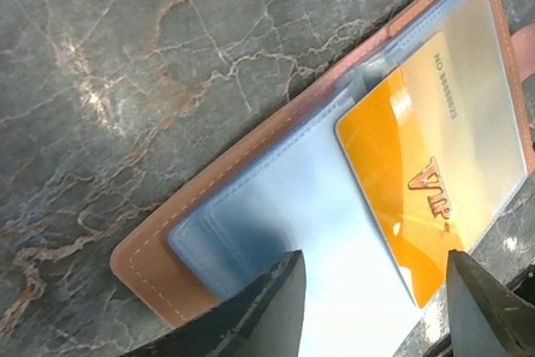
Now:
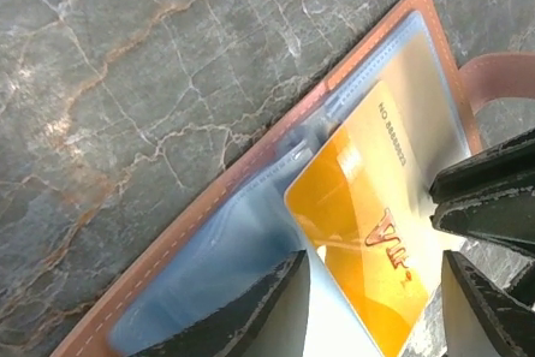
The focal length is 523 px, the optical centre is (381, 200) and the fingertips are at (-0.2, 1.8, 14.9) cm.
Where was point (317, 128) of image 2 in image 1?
[376, 69]
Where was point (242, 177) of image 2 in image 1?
[305, 107]
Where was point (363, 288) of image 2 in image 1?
[401, 229]
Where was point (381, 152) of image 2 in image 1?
[433, 101]
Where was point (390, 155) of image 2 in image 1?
[441, 106]
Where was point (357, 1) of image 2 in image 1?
out of view
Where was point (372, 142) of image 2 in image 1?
[424, 90]
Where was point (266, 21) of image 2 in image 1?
out of view
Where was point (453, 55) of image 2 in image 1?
[507, 21]
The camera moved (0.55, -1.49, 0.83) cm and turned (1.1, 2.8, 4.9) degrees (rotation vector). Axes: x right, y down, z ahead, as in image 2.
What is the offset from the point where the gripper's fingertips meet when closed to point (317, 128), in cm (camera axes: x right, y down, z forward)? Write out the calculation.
Match in image 1: (376, 69)
Lens distortion: small
With the camera's turn undone = (376, 69) rotated by (-1.1, -2.8, -4.9) degrees = (340, 81)
Disparity in y = 81 - 128 = -47 px
Pixels from centre = 81 - 200 = -119 px
Depth = (focal length · move down - pixels from centre · move ahead) / disparity = (523 · (-1.49) - (-119) · 0.83) / (-47) = (-779.27 - (-98.77)) / (-47) = -680.5 / (-47) = 14.5 cm
Right of the camera = (x - centre x) · depth / focal length = (317 - 381) · 14.5 / 523 = -1.8 cm
Down from the camera = (y - centre y) · depth / focal length = (128 - 200) · 14.5 / 523 = -2.0 cm
Offset = (right, down, depth) - fingertips = (-1.8, -2.0, 14.5) - (-0.2, 1.8, 14.9) = (-1.6, -3.8, -0.4) cm
Is that point where the fingertips would close? no
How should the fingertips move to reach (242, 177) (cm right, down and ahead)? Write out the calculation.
Match in image 1: (305, 107)
Lens distortion: small
With the camera's turn undone = (305, 107) rotated by (-1.1, -2.8, -4.9) degrees = (272, 125)
Disparity in y = 125 - 177 = -52 px
Pixels from centre = 125 - 200 = -75 px
Depth = (focal length · move down - pixels from centre · move ahead) / disparity = (523 · (-1.49) - (-75) · 0.83) / (-52) = (-779.27 - (-62.25)) / (-52) = -717.02 / (-52) = 13.8 cm
Right of the camera = (x - centre x) · depth / focal length = (242 - 381) · 13.8 / 523 = -3.7 cm
Down from the camera = (y - centre y) · depth / focal length = (177 - 200) · 13.8 / 523 = -0.6 cm
Offset = (right, down, depth) - fingertips = (-3.7, -0.6, 13.8) - (-0.2, 1.8, 14.9) = (-3.5, -2.4, -1.1) cm
Is that point where the fingertips would close? no
